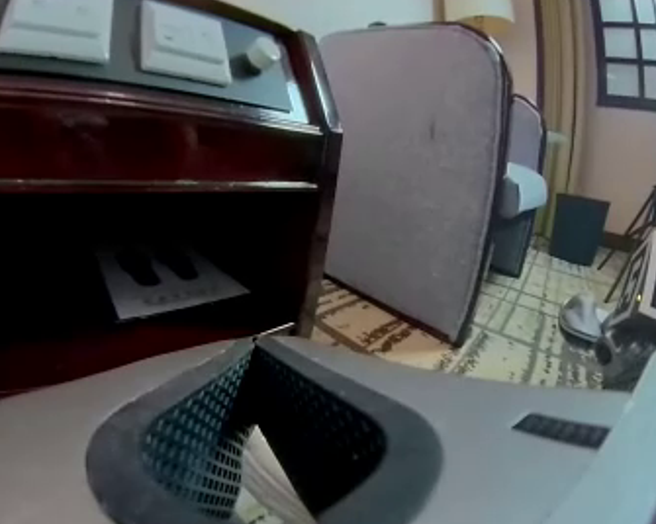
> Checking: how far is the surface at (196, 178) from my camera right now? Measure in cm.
23.3 cm
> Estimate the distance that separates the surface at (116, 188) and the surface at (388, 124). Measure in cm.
60.5 cm
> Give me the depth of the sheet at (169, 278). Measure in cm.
43.3 cm
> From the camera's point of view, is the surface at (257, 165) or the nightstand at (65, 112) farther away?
the surface at (257, 165)
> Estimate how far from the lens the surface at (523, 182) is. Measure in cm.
60.9 cm
